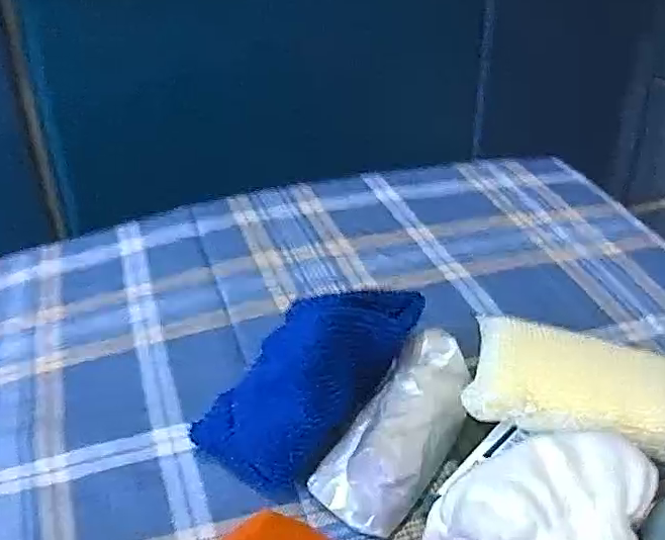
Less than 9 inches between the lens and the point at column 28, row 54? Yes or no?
No
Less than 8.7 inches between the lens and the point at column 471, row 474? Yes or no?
Yes
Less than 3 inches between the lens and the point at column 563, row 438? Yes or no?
No
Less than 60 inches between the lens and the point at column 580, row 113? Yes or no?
Yes
